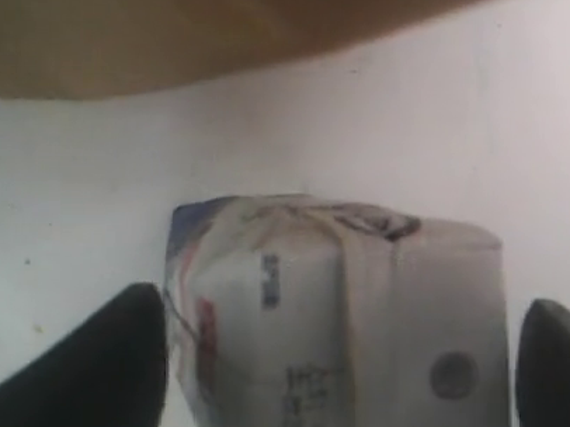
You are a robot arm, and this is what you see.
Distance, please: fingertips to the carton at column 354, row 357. ~2.6 centimeters
